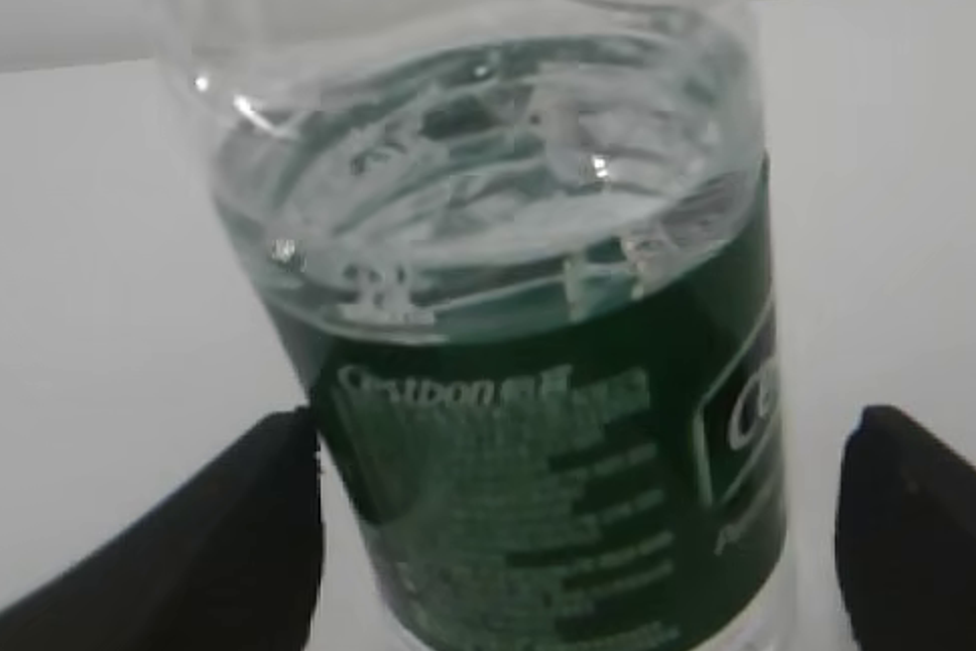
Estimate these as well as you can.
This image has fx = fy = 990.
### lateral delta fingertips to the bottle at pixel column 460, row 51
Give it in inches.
1.4 inches to the left

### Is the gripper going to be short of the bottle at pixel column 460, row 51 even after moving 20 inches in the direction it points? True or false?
false

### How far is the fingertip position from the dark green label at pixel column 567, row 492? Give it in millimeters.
20 millimeters

